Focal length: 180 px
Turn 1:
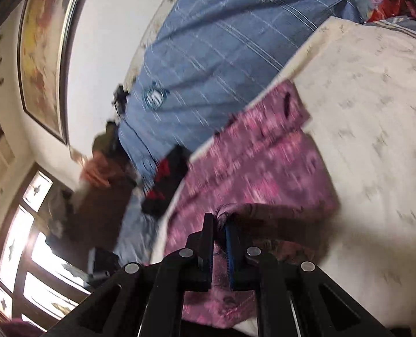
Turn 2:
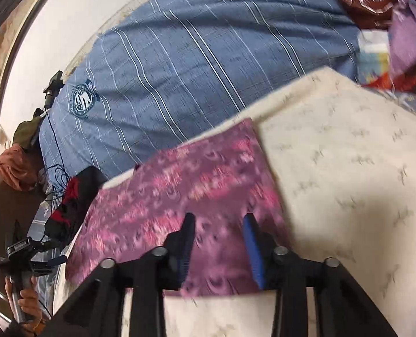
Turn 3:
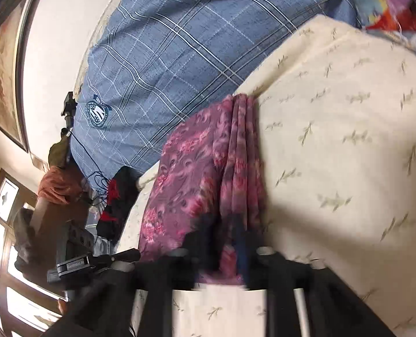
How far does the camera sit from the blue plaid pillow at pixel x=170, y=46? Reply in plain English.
The blue plaid pillow at pixel x=170, y=46 sits 31.0 cm from the camera.

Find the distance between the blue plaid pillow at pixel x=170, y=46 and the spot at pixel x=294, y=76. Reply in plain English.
The real-world distance between the blue plaid pillow at pixel x=170, y=46 and the spot at pixel x=294, y=76 is approximately 26.3 cm.

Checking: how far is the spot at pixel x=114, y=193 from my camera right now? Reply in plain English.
The distance from the camera to the spot at pixel x=114, y=193 is 61.6 cm.

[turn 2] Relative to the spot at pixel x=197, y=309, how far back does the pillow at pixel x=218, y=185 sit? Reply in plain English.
From the viewpoint, the pillow at pixel x=218, y=185 is farther than the spot at pixel x=197, y=309 by approximately 7.6 cm.

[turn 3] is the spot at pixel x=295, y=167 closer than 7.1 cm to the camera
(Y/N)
N

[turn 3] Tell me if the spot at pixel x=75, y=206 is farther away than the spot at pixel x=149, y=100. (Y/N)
Y

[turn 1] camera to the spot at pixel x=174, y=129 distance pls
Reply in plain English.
The camera depth at the spot at pixel x=174, y=129 is 65.2 cm.

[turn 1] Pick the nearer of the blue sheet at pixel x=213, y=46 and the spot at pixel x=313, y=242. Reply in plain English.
Measured from the camera, the closer of the blue sheet at pixel x=213, y=46 and the spot at pixel x=313, y=242 is the spot at pixel x=313, y=242.

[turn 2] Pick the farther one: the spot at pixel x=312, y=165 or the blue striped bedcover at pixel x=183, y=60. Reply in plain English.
Between the blue striped bedcover at pixel x=183, y=60 and the spot at pixel x=312, y=165, the one that lies farther from the camera is the blue striped bedcover at pixel x=183, y=60.

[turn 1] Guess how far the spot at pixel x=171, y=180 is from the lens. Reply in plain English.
The image puts the spot at pixel x=171, y=180 at a depth of 69.4 cm.

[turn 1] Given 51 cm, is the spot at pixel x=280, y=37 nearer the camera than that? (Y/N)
Y

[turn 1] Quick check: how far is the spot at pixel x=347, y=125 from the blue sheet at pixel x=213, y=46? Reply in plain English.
The straight-line distance between the spot at pixel x=347, y=125 and the blue sheet at pixel x=213, y=46 is 42.8 cm.

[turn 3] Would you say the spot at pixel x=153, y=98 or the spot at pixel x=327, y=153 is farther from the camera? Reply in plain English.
As for the spot at pixel x=153, y=98 and the spot at pixel x=327, y=153, the farther away is the spot at pixel x=153, y=98.

